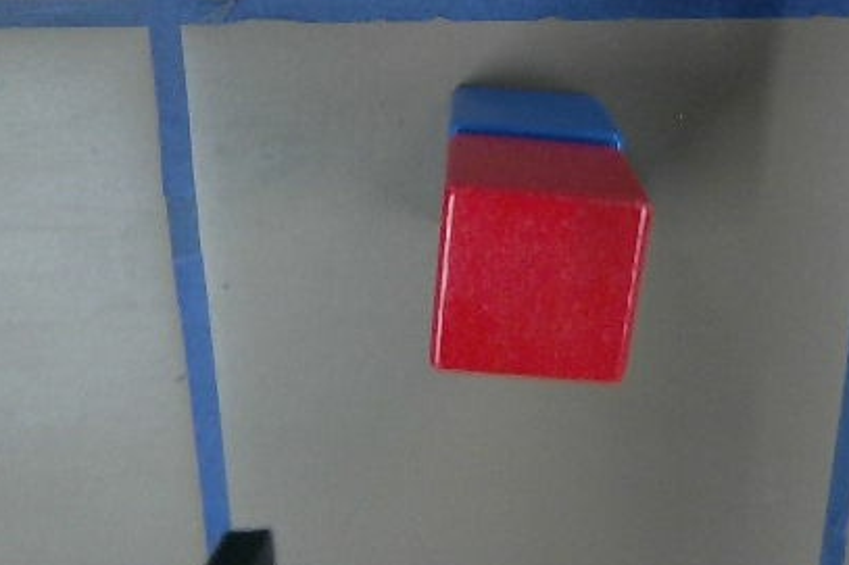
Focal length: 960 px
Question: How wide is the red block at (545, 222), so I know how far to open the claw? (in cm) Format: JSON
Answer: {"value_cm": 4.8}

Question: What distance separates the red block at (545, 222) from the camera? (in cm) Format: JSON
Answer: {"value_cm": 22.9}

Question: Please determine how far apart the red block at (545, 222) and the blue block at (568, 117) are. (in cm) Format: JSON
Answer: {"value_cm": 6.5}

